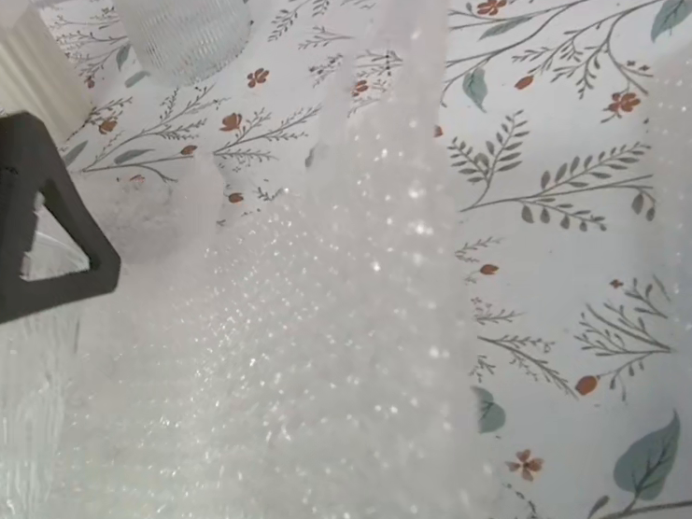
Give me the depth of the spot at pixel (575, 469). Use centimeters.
I'd estimate 24.7 cm.

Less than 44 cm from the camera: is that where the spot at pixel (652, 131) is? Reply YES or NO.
YES

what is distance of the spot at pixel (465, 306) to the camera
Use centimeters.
Roughly 29.4 cm from the viewpoint.

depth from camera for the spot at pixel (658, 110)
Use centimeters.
It's about 29.9 cm away.

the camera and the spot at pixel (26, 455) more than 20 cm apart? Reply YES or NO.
YES

